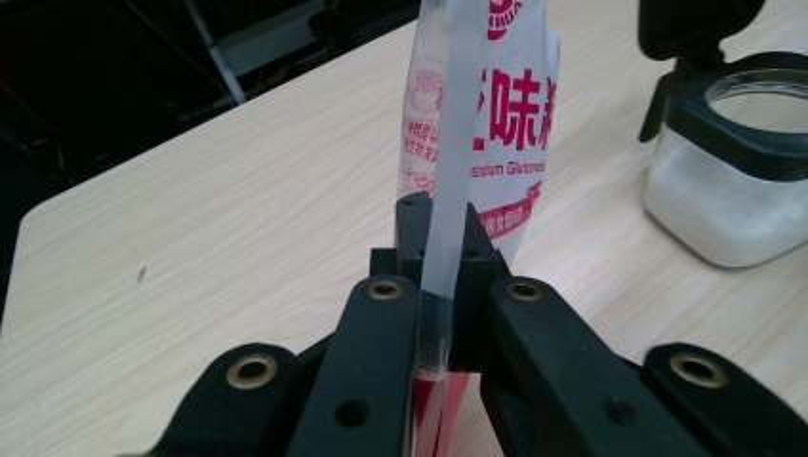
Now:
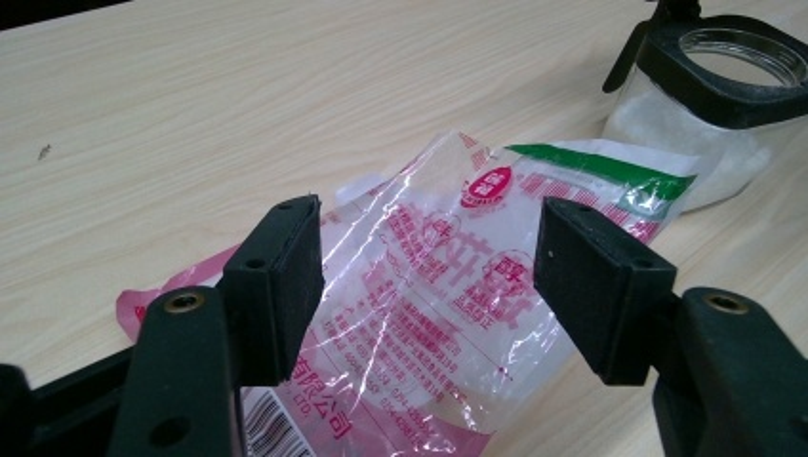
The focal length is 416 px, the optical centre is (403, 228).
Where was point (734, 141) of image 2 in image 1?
[792, 193]
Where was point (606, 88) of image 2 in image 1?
[643, 138]
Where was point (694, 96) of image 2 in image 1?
[733, 152]
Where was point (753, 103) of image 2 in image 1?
[804, 156]
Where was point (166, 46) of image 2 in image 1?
[231, 161]
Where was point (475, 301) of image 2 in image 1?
hidden
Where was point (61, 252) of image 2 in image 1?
[157, 368]
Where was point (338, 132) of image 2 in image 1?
[383, 221]
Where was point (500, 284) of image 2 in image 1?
hidden
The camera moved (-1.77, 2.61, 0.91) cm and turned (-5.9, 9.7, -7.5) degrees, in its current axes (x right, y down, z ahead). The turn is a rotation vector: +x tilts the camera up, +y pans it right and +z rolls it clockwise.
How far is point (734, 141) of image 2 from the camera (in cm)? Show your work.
Match in image 1: (792, 193)
Lens distortion: small
Corrected for the turn = (792, 193) rotated by (5.9, -9.7, 7.5) degrees = (683, 198)
Disparity in y = 198 - 141 = 57 px
Pixels from centre = 198 - 228 = -30 px
Depth = (focal length · move down - pixels from centre · move ahead) / disparity = (416 · 2.61 - (-30) · 0.91) / 57 = (1085.76 - (-27.3)) / 57 = 1113.06 / 57 = 19.5 cm
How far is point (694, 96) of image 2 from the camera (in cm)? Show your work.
Match in image 1: (733, 152)
Lens distortion: small
Corrected for the turn = (733, 152) rotated by (5.9, -9.7, 7.5) degrees = (644, 154)
Disparity in y = 154 - 96 = 58 px
Pixels from centre = 154 - 228 = -74 px
Depth = (focal length · move down - pixels from centre · move ahead) / disparity = (416 · 2.61 - (-74) · 0.91) / 58 = (1085.76 - (-67.34)) / 58 = 1153.1 / 58 = 19.9 cm
